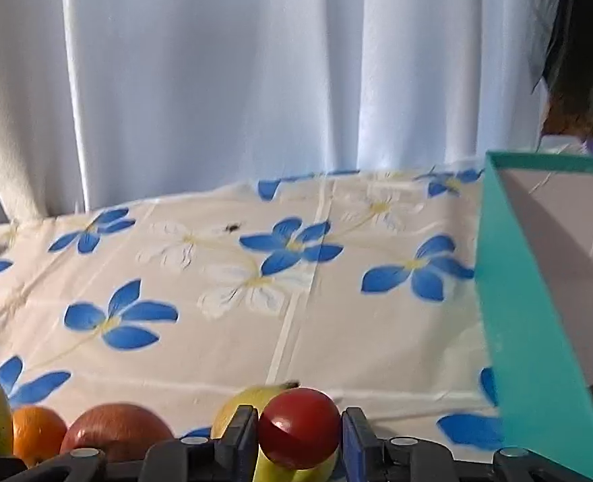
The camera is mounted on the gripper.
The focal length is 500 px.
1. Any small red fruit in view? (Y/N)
Y
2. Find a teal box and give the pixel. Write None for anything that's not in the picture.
<527, 330>
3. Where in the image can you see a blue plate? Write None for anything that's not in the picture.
None
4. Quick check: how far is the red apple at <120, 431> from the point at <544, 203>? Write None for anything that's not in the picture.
33.8 cm
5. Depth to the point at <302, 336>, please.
35.6 cm
